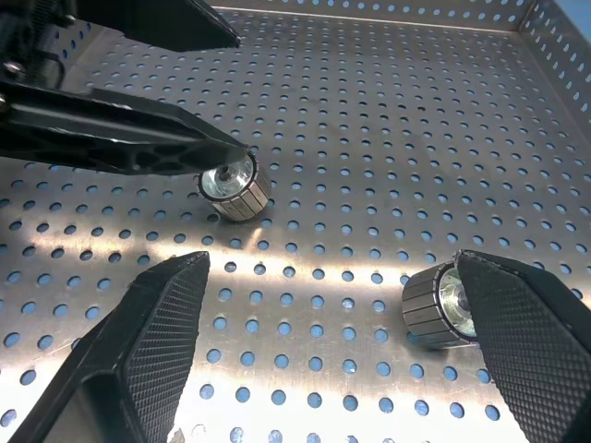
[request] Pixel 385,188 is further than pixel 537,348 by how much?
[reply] about 17.2 centimetres
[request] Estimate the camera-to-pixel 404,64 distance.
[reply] about 34.3 centimetres
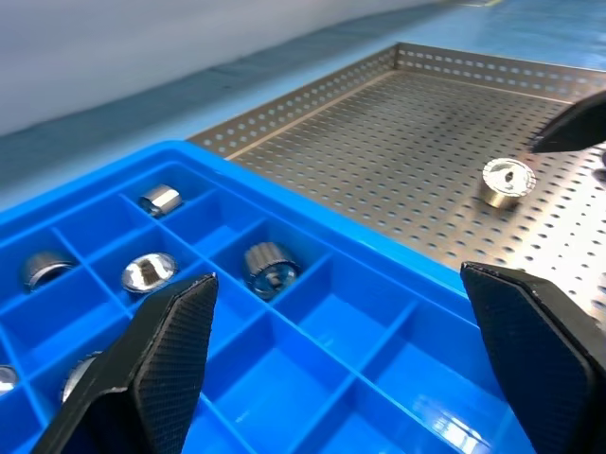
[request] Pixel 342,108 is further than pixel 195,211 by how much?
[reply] about 20.8 centimetres
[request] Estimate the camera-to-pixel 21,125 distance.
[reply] about 48.1 centimetres
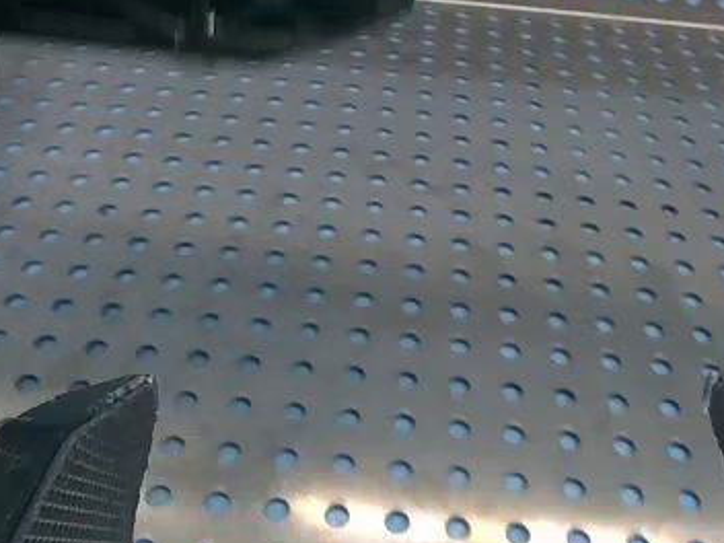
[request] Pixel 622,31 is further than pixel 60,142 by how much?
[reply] about 10.6 centimetres
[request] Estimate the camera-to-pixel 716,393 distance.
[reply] about 10.2 centimetres
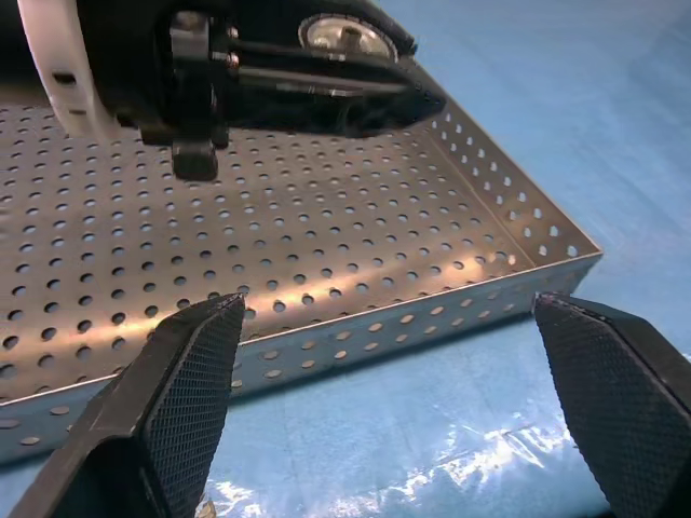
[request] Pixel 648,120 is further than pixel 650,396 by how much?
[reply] about 34.7 centimetres
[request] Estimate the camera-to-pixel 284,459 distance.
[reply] about 17.4 centimetres
